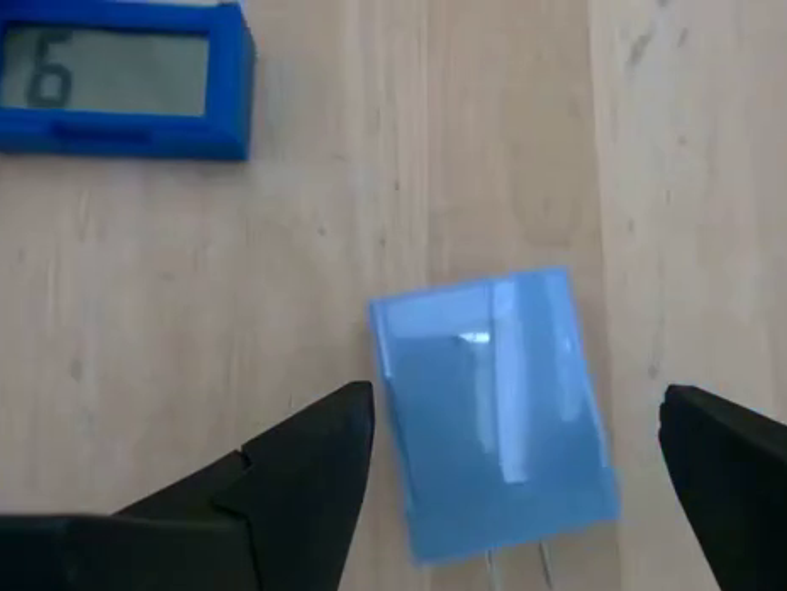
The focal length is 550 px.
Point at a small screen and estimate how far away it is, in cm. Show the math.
Location: (104, 77)
Edges: (3, 65), (205, 74)
Apparent size = sqrt((205 - 3)^2 + (74 - 65)^2) = 202 px
Real size: about 4.4 cm
Distance = focal length * real size / apparent size = 550 * 4.4 / 202 = 12.0 cm
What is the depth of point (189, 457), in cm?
12.5
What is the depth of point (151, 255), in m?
0.131
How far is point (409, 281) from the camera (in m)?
0.136
